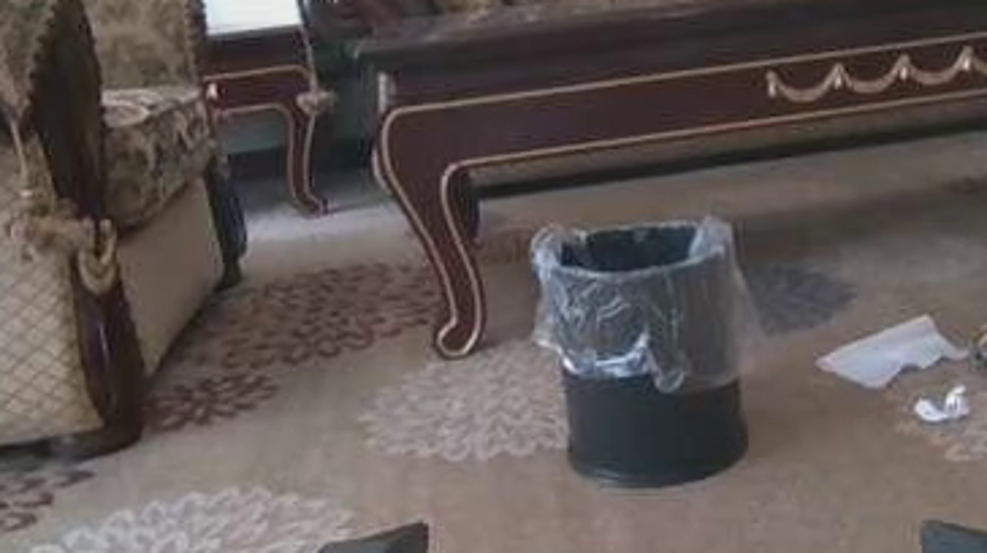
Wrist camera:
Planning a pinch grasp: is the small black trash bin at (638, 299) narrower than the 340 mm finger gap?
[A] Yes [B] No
A
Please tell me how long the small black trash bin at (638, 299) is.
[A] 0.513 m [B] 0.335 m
B
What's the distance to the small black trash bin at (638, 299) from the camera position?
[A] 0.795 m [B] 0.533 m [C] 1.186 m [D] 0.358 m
C
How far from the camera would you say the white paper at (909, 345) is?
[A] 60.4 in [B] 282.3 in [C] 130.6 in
A
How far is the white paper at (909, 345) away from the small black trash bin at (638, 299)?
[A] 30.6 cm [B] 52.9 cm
B
